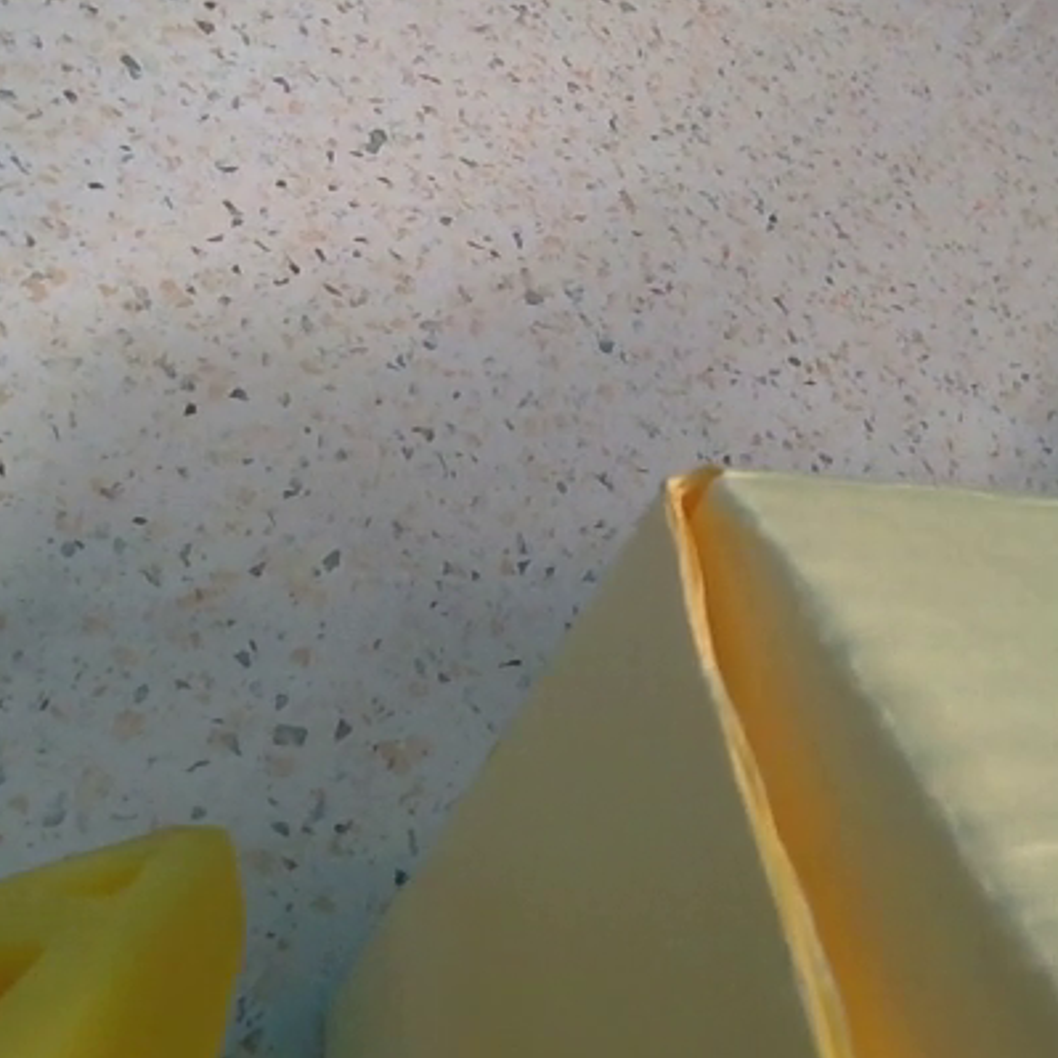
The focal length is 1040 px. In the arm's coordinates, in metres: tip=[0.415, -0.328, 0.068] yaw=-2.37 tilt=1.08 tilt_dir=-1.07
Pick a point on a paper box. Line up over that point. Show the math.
Paper box: pixel (910, 812)
Going straight down, the gripper lands at: (515, 884)
Offset right in the image ≈ -0.005 m (measured in the arm's xy plane; from this camera angle, the point appears right of the landing spot)
Offset up in the image ≈ -0.006 m (measured in the arm's xy plane; from this camera angle, the point appears above the landing spot)
Image right, in the arm's axes = (cos(yaw), sin(yaw)) = (cos(-2.37), sin(-2.37)) = (-0.717, -0.697)
Image up, in the arm's axes = (-sin(yaw), cos(yaw)) = (0.697, -0.717)
Move = offset right × image right + offset up × image up = -0.005 × (-0.717, -0.697) + (-0.006) × (0.697, -0.717) = (-0.001, 0.008) m
New position = tip + move = (0.415, -0.328) + (-0.001, 0.008) = (0.414, -0.320) m
Length of the move = √((-0.001)² + 0.008²) = 0.008 m
Lined up to begin with (within 0.02 m)? 0.008 < 0.02, so yes
